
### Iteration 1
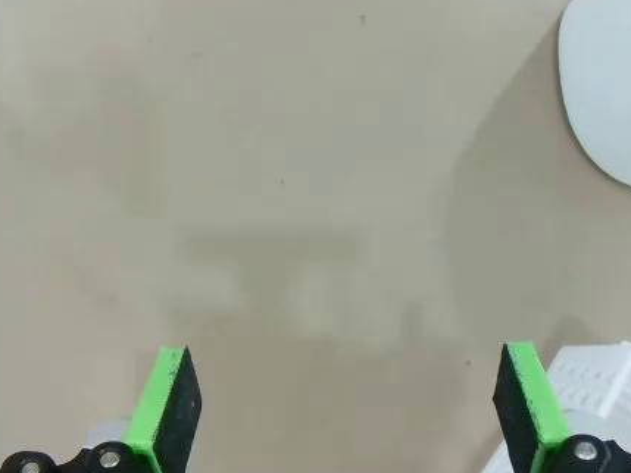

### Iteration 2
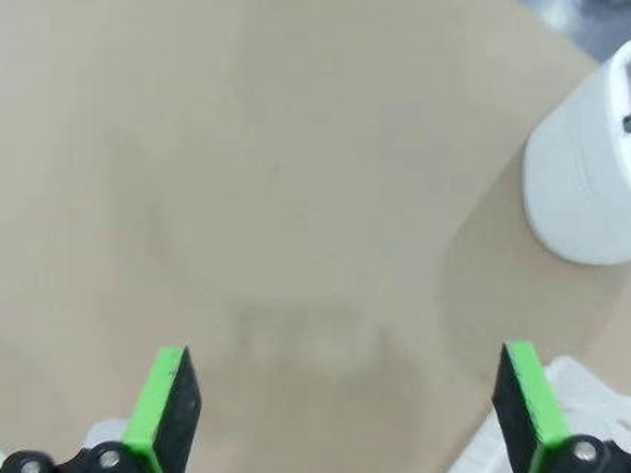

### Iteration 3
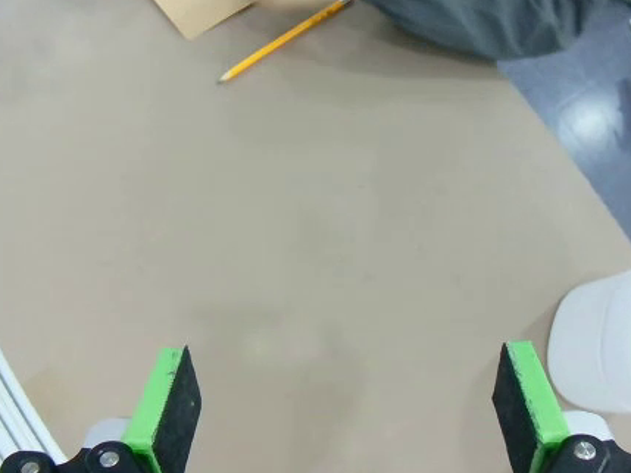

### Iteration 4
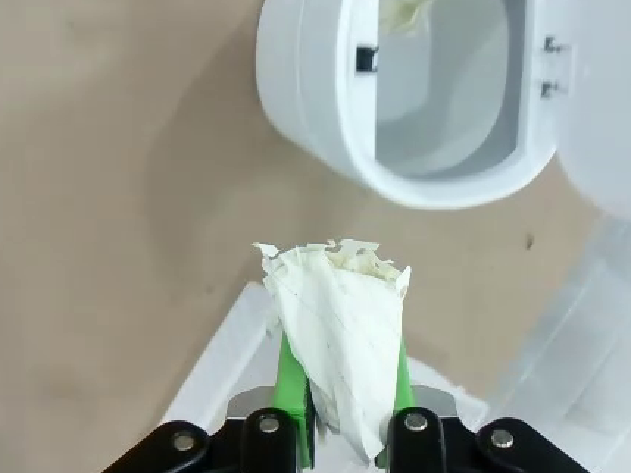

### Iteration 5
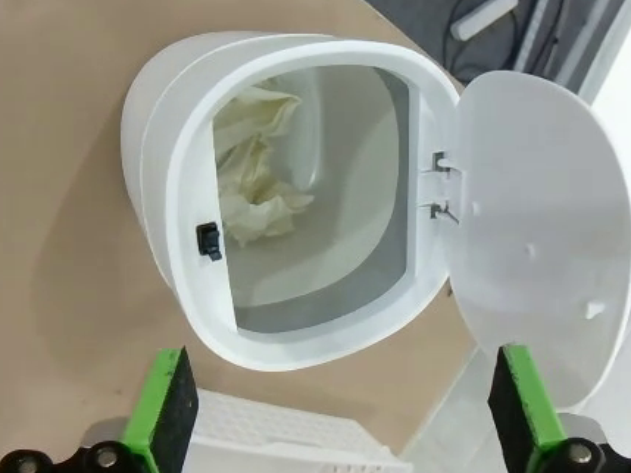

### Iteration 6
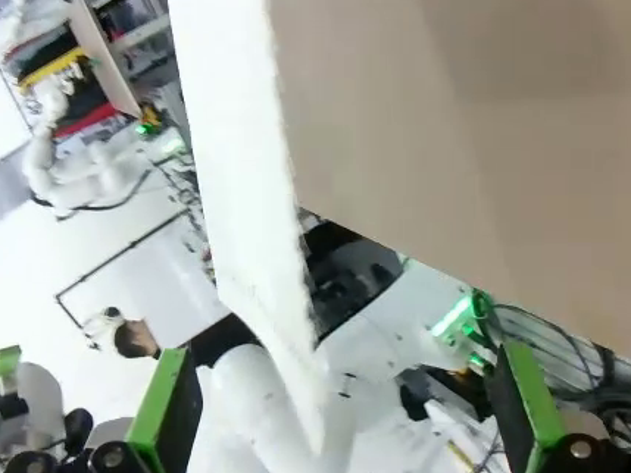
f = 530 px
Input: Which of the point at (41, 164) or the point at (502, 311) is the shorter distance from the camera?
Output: point at (502, 311)
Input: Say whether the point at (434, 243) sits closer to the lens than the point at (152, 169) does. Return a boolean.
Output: True
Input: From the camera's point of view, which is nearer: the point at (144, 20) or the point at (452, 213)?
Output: point at (452, 213)
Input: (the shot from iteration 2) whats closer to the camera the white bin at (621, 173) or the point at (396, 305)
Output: white bin at (621, 173)
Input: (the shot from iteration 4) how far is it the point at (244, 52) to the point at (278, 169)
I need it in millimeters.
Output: 80
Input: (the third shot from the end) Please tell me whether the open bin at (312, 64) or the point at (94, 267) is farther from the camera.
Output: point at (94, 267)
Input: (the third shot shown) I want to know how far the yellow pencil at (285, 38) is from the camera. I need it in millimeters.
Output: 525
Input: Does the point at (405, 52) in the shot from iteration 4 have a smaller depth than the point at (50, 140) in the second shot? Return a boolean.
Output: True
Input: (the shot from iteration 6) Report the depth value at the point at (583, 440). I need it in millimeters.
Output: 90
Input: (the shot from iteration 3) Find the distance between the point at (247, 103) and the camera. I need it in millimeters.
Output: 510
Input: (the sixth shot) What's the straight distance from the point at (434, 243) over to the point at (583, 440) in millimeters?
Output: 382
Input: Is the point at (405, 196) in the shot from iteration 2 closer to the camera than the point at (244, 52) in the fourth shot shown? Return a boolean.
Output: False
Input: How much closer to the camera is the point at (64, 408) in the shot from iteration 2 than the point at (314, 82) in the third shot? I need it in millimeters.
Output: 164
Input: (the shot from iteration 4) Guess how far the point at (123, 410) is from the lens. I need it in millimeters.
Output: 369
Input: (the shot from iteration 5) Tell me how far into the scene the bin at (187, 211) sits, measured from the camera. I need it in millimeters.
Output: 180
